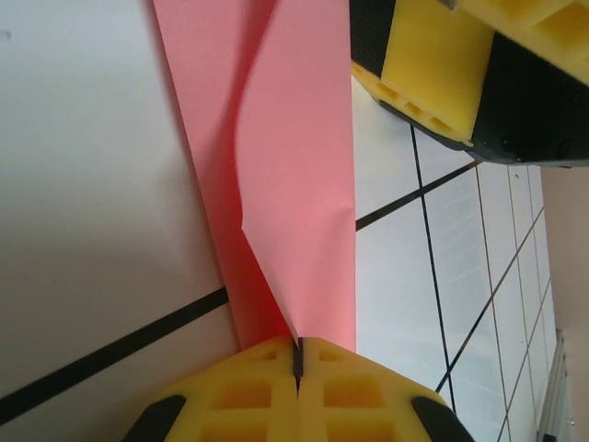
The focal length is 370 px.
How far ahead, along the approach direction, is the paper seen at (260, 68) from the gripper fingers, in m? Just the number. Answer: 0.035
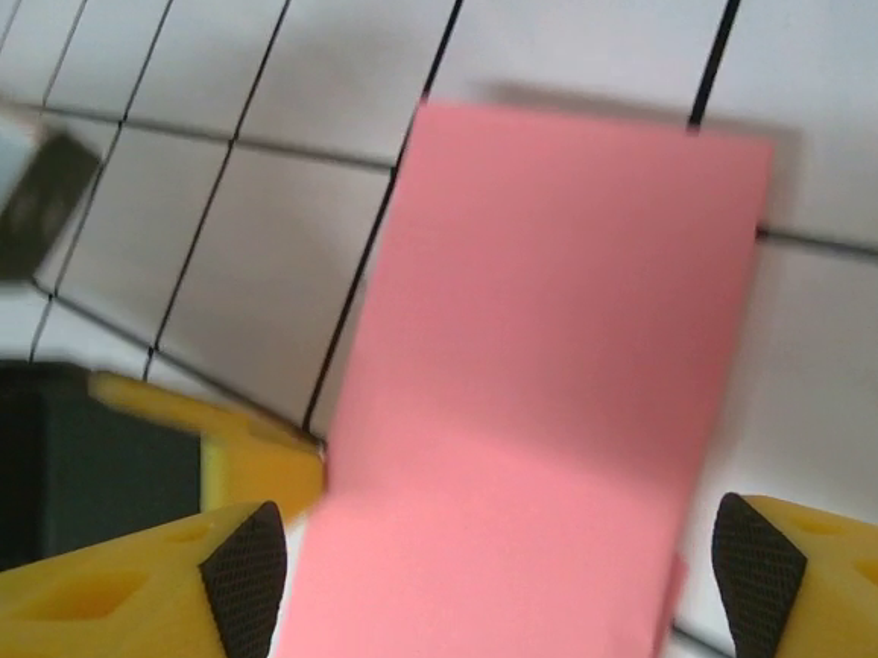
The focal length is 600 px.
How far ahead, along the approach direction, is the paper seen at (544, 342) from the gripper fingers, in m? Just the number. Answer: 0.079
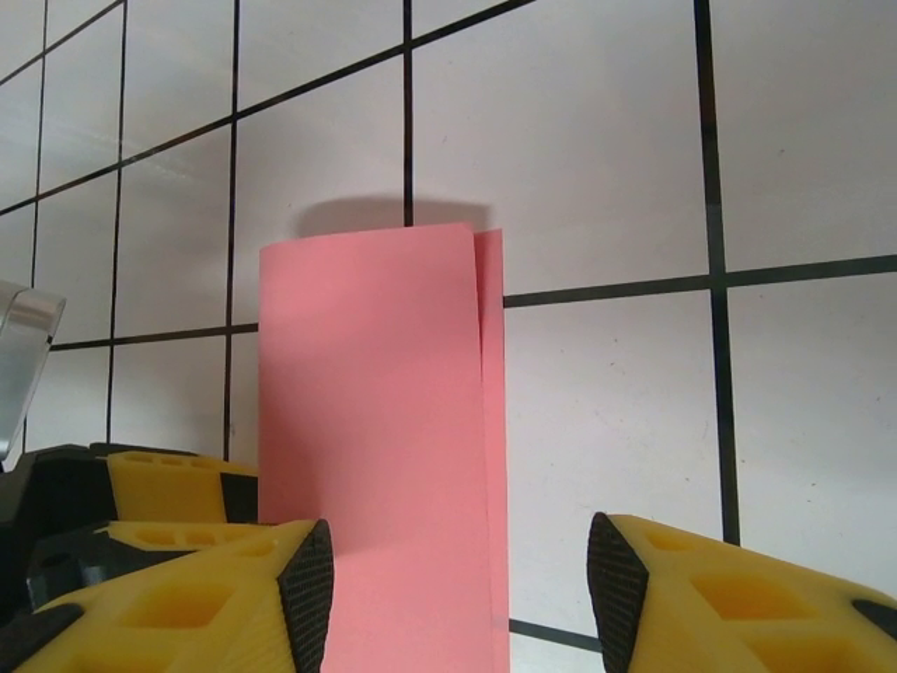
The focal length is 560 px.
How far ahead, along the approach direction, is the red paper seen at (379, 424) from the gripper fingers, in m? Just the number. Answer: 0.089
